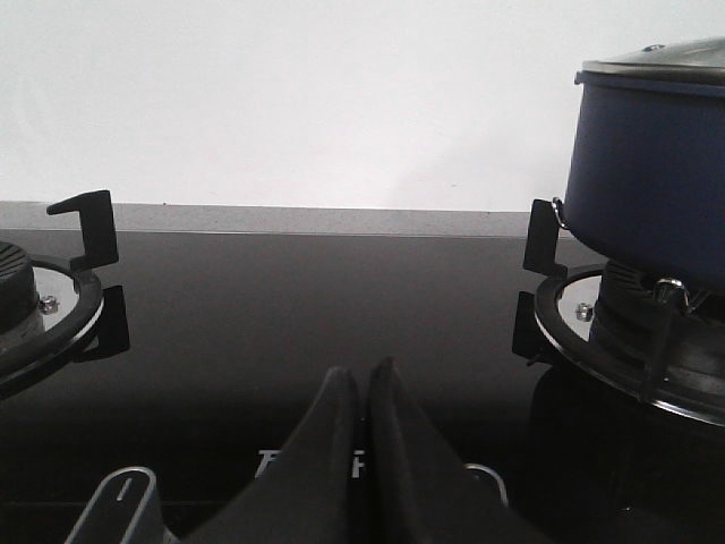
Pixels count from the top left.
<question>Tell me the distance between point [704, 493] and the pot @ [651, 170].</question>
<answer>13.5 cm</answer>
<question>Give me the depth of the pot @ [651, 170].</question>
<answer>25.1 cm</answer>
<question>Does point [363, 176] lie farther from the camera than point [417, 409]?</question>
<answer>yes</answer>
<question>Say the depth of point [704, 493].</question>
<answer>22.2 cm</answer>
<question>Camera-to-point [333, 124] range?</question>
<answer>53.5 cm</answer>
<question>distance from camera to point [588, 220]?</question>
<answer>29.6 cm</answer>
<question>Depth of point [440, 474] from the viewer?</question>
<answer>7.6 cm</answer>
<question>What's the range from the camera to point [241, 40]?</question>
<answer>50.5 cm</answer>
